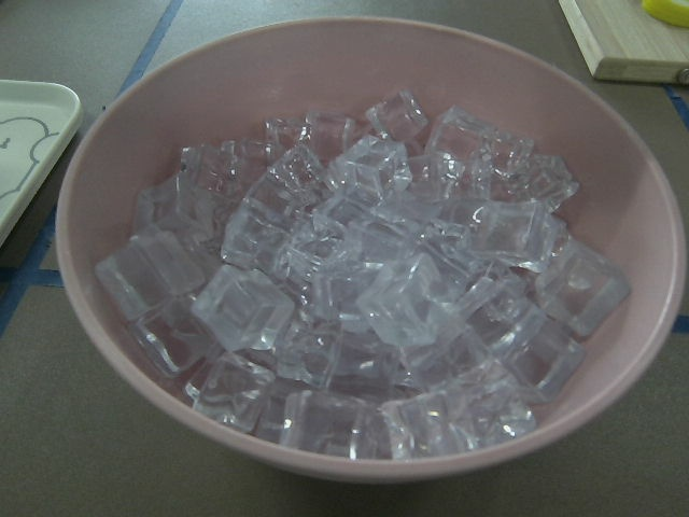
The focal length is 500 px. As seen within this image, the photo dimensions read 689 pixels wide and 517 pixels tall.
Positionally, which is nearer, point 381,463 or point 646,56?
point 381,463

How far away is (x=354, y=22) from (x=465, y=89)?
0.059m

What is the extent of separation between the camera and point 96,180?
6.75 inches

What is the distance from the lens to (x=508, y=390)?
147mm

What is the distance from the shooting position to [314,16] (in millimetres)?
425

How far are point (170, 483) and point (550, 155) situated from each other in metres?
0.208

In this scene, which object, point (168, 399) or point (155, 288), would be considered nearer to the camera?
point (168, 399)

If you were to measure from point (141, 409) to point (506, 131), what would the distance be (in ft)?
0.668

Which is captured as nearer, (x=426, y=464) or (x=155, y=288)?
(x=426, y=464)

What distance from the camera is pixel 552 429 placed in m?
0.118

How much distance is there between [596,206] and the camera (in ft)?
0.658

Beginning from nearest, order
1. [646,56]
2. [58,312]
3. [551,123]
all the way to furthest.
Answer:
[551,123] < [58,312] < [646,56]

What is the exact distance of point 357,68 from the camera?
0.238m

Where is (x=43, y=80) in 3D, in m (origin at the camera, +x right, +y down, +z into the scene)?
(-0.216, -0.130, 0.357)

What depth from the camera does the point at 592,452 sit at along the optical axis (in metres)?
0.208

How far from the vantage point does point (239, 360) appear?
16.0cm

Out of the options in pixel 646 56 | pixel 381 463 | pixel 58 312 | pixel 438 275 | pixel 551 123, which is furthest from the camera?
pixel 646 56

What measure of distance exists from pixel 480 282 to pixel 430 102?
10.5 centimetres

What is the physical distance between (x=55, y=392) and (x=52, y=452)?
0.027 meters

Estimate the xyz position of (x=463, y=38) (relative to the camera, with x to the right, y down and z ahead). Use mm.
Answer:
(52, -99, 222)

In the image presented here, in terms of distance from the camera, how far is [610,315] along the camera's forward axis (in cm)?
17.4

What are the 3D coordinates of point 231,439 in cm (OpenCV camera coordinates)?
(-2.6, 4.1, 11.5)

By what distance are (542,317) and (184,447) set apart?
0.148m
